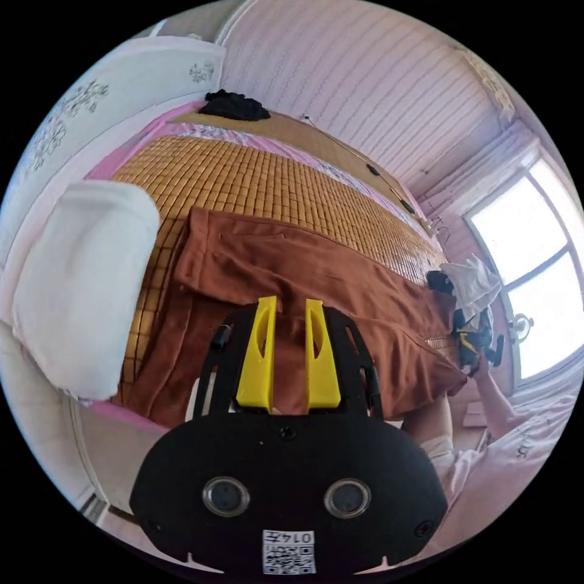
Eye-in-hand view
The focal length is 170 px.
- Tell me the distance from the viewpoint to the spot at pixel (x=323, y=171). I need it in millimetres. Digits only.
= 655
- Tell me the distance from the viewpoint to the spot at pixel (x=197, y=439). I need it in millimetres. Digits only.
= 40
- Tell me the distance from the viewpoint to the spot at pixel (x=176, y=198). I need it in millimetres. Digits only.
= 286
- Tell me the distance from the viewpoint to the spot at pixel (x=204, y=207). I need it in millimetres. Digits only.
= 307
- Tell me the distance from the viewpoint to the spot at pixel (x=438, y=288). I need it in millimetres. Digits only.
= 658
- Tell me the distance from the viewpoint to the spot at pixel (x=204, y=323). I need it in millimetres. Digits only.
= 246
